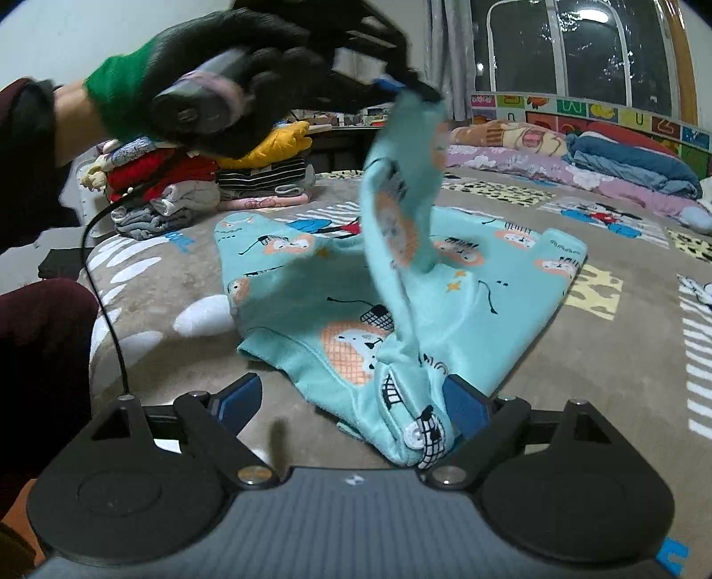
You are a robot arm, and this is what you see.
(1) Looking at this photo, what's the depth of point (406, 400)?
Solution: 0.156 meters
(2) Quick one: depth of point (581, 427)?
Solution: 0.072 meters
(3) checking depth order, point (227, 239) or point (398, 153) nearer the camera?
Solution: point (398, 153)
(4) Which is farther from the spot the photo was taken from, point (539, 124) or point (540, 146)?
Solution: point (539, 124)
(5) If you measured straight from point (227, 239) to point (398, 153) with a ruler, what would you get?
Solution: 0.289 meters
